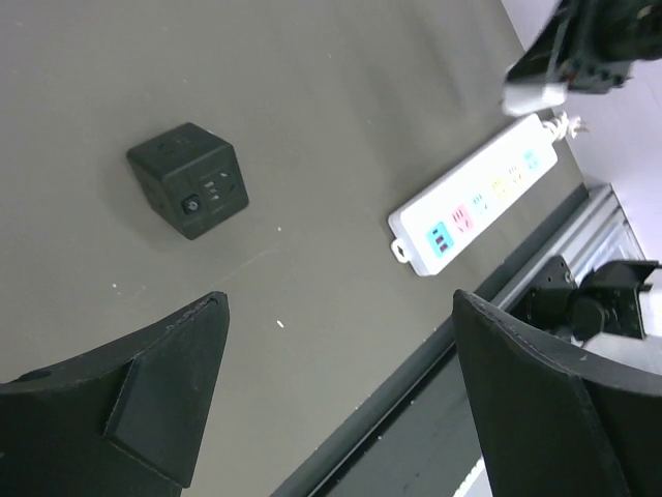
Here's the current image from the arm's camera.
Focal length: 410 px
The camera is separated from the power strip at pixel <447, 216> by 0.46 m.
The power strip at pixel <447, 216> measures 0.08 m across.
